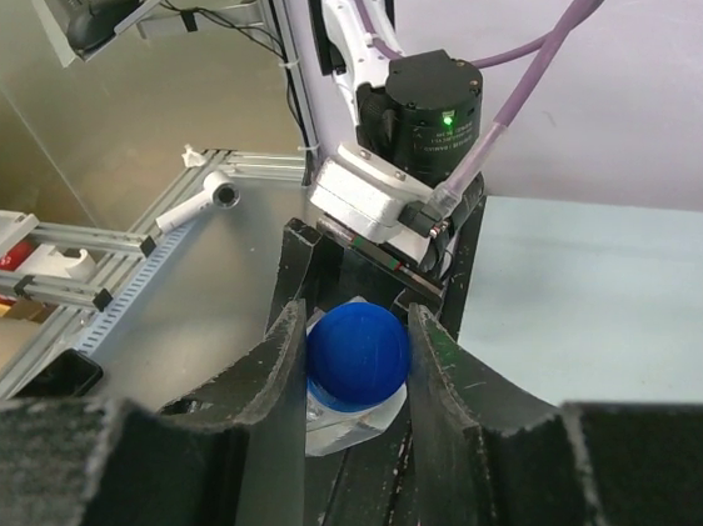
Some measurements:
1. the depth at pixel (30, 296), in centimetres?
approx. 81.3cm
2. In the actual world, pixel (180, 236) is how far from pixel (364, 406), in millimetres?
approx. 817mm
